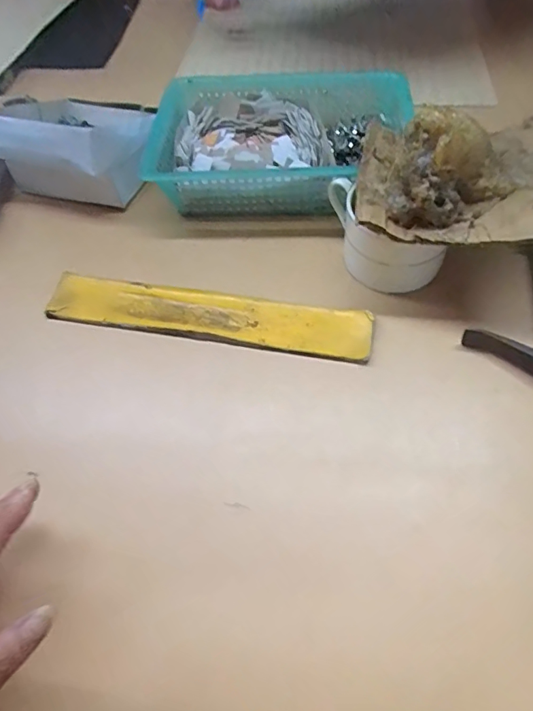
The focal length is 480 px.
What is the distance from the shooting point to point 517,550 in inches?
11.32

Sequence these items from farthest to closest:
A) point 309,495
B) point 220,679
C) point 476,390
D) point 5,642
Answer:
point 476,390
point 309,495
point 220,679
point 5,642

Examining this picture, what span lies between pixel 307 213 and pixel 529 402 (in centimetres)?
25.0

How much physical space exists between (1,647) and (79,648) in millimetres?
53

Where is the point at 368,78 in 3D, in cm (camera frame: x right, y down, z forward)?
(10.0, -27.3, 47.7)

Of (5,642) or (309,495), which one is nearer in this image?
(5,642)

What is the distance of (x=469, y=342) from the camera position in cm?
36.8

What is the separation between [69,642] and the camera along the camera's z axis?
0.930ft

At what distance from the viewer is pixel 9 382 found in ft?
1.42

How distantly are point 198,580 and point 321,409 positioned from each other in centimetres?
14.0

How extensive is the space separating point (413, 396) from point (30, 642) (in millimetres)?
276

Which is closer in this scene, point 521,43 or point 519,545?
point 519,545

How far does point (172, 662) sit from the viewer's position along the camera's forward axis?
0.894 ft

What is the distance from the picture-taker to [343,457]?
33.0cm

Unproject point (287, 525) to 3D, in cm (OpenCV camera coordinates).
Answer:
(1.3, 10.8, 30.8)

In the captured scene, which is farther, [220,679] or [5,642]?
[220,679]

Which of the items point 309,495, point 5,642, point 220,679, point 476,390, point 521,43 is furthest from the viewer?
point 521,43

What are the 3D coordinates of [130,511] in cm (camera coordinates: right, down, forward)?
(-9.6, 11.0, 34.2)

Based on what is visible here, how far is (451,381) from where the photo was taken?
35.7cm

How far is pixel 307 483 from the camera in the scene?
12.65 inches

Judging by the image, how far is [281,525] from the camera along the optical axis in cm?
30.8

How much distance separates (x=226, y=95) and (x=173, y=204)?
13.3cm

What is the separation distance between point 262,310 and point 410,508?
190 millimetres
